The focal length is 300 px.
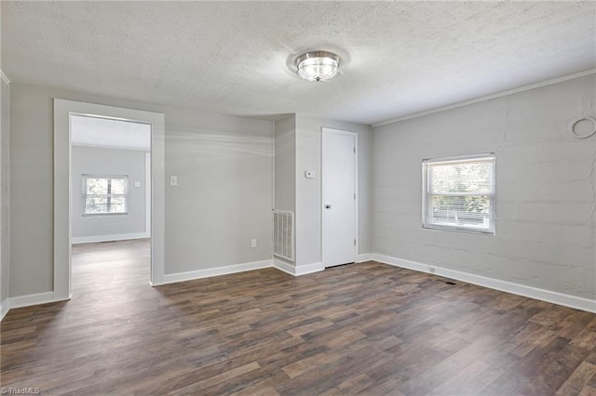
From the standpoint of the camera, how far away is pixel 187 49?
242 cm

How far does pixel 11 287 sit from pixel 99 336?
4.94 ft

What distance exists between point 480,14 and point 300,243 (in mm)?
3310

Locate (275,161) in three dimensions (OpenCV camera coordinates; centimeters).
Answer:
(-37, -60, 488)

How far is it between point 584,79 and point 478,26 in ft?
5.94

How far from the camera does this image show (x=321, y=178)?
185 inches

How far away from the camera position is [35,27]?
2.08m

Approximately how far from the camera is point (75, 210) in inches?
289

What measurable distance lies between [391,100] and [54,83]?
3.85 m

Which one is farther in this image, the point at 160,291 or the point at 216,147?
the point at 216,147

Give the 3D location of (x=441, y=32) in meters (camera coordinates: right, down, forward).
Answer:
(1.06, -1.22, 2.19)

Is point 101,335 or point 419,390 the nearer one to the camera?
point 419,390

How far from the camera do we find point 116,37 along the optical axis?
2.22 m

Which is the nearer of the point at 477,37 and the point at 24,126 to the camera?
the point at 477,37

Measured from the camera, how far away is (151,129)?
3930mm

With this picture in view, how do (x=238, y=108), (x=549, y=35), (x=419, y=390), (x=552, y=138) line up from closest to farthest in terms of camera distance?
(x=419, y=390)
(x=549, y=35)
(x=552, y=138)
(x=238, y=108)

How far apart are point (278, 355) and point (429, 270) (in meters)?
3.05

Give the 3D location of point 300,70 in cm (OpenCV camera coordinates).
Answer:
(2, -114, 265)

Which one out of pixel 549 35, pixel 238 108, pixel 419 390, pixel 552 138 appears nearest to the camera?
pixel 419 390

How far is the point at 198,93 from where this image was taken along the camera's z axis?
3484mm

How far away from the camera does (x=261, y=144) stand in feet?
15.7

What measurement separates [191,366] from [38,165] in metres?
2.87

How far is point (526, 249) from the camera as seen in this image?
11.2ft
